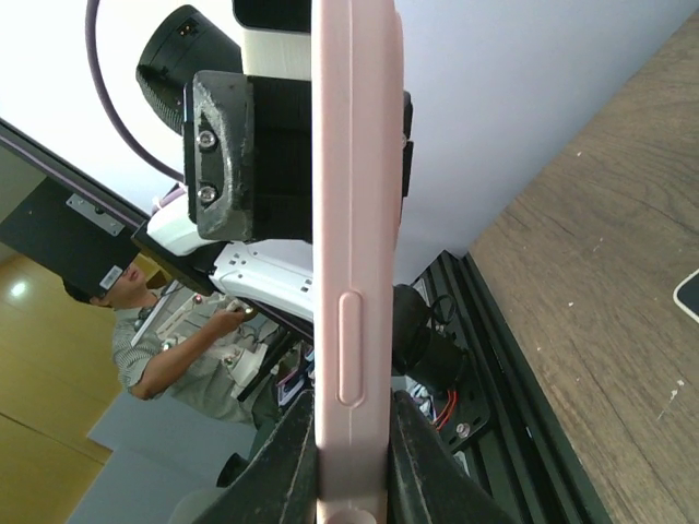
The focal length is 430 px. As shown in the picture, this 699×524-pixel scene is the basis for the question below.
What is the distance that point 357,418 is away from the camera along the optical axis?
71 millimetres

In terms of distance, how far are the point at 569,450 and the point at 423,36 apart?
577 millimetres

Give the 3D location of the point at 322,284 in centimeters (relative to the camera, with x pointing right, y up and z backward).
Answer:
(-0.4, -0.3, -6.6)

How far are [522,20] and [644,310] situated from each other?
0.479 meters

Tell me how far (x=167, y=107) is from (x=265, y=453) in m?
0.245

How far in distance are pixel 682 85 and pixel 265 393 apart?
1365mm

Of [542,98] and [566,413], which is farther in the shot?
[542,98]

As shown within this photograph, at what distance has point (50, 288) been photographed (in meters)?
2.878

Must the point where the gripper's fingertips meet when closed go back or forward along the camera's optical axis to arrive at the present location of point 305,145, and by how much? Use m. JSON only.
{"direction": "forward", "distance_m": 0.092}

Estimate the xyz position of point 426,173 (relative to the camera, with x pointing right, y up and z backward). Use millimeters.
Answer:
(134, 150, -721)

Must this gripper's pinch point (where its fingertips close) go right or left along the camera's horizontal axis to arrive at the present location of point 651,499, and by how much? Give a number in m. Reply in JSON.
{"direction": "right", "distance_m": 0.190}

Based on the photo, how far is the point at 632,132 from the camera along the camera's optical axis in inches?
19.89

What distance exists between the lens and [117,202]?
763mm

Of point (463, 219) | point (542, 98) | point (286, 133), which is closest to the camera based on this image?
point (286, 133)

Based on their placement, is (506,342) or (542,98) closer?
(506,342)

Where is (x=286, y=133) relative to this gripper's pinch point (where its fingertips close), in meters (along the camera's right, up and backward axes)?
(-0.028, 0.090, -0.091)

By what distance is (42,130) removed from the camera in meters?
0.724

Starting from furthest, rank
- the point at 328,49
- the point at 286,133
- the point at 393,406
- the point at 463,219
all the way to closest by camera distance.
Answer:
the point at 463,219, the point at 286,133, the point at 393,406, the point at 328,49

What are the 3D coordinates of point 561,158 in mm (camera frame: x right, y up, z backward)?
(309, 148, -609)

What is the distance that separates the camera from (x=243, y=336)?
150.8 centimetres

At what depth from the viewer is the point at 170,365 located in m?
1.217

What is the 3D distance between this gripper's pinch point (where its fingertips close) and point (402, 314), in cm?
36.3

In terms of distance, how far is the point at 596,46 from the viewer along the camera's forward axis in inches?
24.66

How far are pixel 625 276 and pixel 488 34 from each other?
430 millimetres

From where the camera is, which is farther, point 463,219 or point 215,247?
point 463,219

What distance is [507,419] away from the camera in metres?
0.400

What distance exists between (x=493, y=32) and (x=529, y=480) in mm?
597
